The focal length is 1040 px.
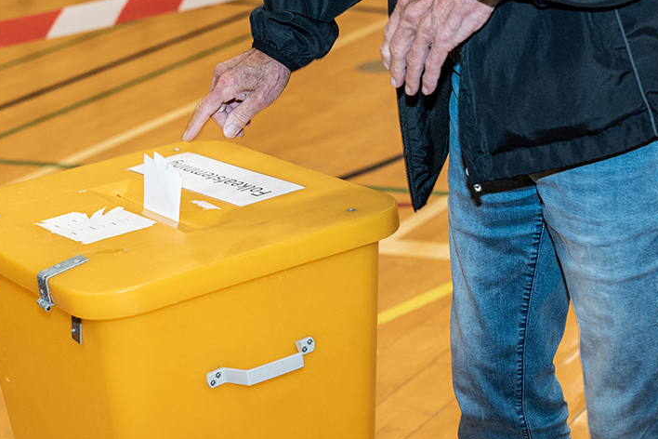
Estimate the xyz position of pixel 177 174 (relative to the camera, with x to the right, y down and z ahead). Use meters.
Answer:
(-0.19, -0.06, 1.33)

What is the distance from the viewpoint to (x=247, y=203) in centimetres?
141

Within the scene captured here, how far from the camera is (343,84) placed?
437 centimetres

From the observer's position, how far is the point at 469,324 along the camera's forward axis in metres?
1.43

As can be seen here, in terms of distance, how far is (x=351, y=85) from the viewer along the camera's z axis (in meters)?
4.35

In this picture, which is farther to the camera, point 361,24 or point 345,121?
point 361,24

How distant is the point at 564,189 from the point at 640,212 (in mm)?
87

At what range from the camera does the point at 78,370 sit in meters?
1.29

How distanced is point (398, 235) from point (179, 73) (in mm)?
1995

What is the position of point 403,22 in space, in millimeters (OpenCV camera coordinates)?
(84, -220, 1169)

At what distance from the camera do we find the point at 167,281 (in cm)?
120

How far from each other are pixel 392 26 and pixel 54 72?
389 cm

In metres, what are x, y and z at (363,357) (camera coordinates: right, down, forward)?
(0.05, 0.19, 1.44)

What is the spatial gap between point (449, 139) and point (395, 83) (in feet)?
0.66

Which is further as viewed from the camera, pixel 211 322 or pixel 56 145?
pixel 56 145

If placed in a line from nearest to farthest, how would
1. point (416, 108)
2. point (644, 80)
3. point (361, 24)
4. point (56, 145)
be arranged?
point (644, 80) → point (416, 108) → point (56, 145) → point (361, 24)

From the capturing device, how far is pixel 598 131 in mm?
1136

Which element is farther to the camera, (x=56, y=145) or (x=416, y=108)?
(x=56, y=145)

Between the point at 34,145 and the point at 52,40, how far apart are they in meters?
1.76

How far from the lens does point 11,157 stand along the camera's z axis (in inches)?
147

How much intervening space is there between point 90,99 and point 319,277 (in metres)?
3.23

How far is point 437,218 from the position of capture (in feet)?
10.1

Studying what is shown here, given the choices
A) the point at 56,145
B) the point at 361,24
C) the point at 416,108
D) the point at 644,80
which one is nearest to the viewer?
the point at 644,80
